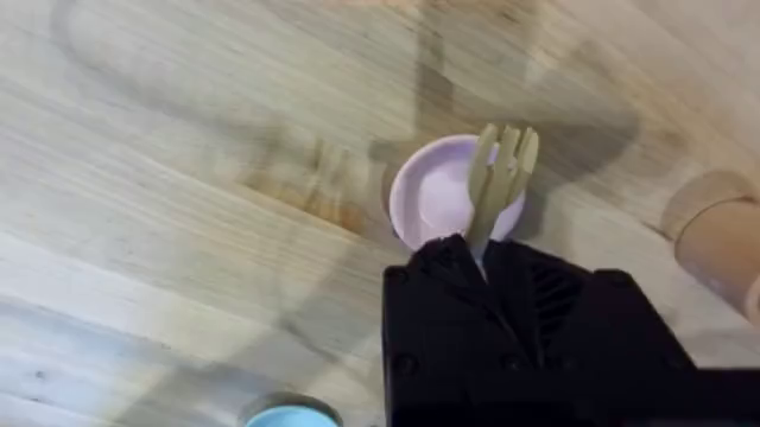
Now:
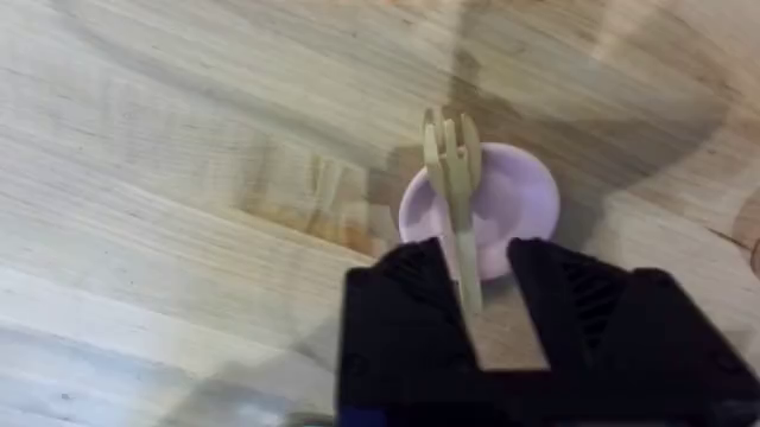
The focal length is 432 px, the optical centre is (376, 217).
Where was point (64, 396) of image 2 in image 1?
[39, 374]
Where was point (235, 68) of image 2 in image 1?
[258, 55]
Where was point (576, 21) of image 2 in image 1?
[543, 41]
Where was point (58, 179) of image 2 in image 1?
[74, 146]
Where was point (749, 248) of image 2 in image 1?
[674, 240]
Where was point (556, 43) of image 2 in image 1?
[527, 57]
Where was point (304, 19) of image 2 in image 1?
[323, 18]
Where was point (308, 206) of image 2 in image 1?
[308, 186]
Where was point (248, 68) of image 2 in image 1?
[270, 56]
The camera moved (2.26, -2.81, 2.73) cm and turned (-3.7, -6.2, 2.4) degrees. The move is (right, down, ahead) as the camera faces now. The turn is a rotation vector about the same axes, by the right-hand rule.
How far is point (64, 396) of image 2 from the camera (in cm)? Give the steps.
In image 1: (39, 374)
Lens distortion: small
Without the rotation = (39, 374) rotated by (3.7, 6.2, -2.4) degrees = (120, 345)
Parallax in x = 120 - 64 = 56 px
Pixels from centre = 120 - 376 = -256 px
Depth = (focal length × move right - pixels from centre × move ahead) / parallax = (432 × 2.26 - (-256) × 2.73) / 56 = (976.32 - (-698.88)) / 56 = 1675.2 / 56 = 29.9 cm
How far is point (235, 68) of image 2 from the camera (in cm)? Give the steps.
In image 1: (258, 55)
Lens distortion: small
Without the rotation = (258, 55) rotated by (3.7, 6.2, -2.4) degrees = (297, 31)
Parallax in x = 297 - 235 = 62 px
Pixels from centre = 297 - 376 = -79 px
Depth = (focal length × move right - pixels from centre × move ahead) / parallax = (432 × 2.26 - (-79) × 2.73) / 62 = (976.32 - (-215.67)) / 62 = 1191.99 / 62 = 19.2 cm
